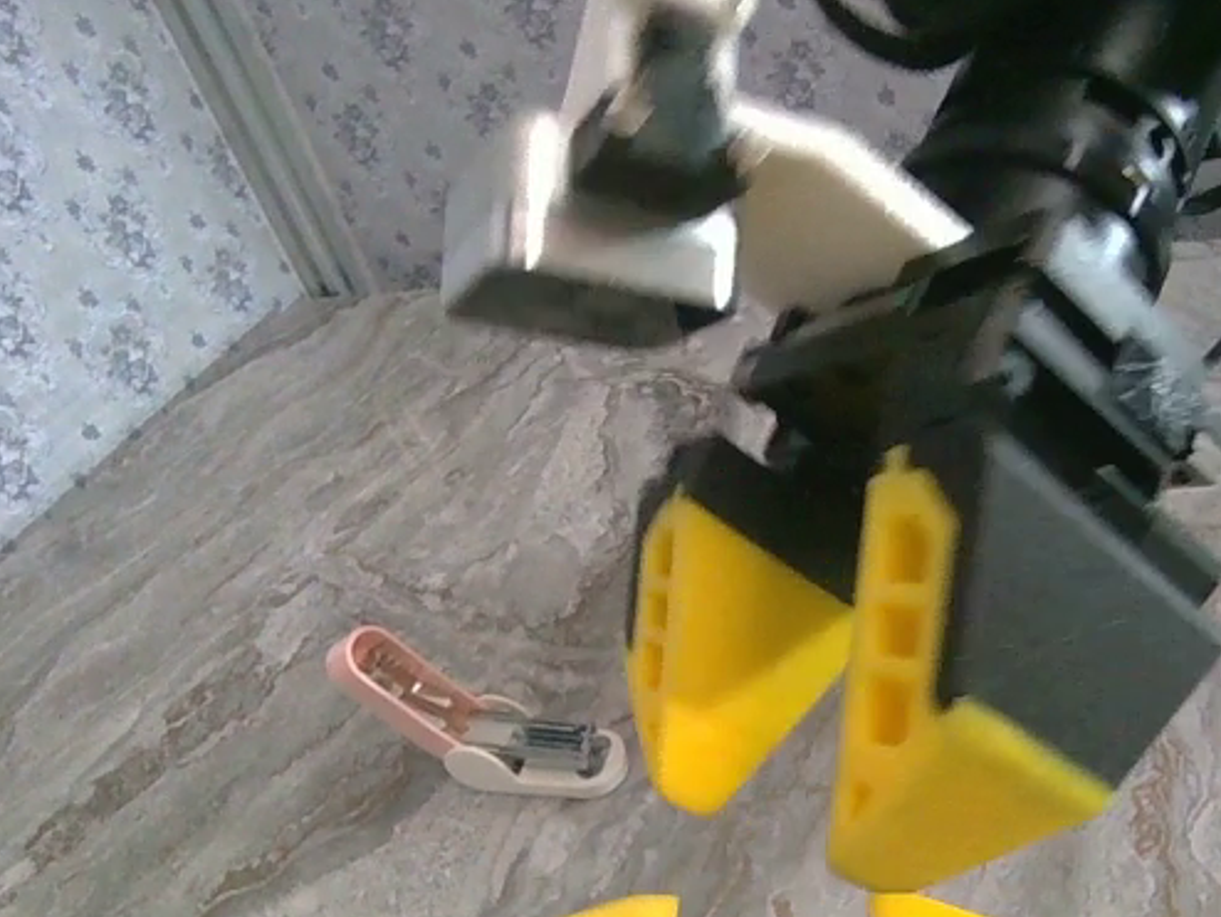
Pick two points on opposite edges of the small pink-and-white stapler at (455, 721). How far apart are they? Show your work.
Physical size ≈ 10.9 cm
Opposite edges: (327, 664), (609, 790)
Apparent size = √((609 - 327)² + (790 - 664)²) = 309 px
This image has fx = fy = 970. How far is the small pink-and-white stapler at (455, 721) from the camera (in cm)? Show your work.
Distance = focal length × physical size / apparent size = 970 × 10.9 / 309 = 34.2 cm
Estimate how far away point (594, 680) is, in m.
0.40
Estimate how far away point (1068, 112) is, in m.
0.18
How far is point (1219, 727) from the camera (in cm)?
33.3
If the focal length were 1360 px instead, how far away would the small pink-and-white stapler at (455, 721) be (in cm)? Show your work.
Distance = focal length × physical size / apparent size = 1360 × 10.9 / 309 = 48.0 cm
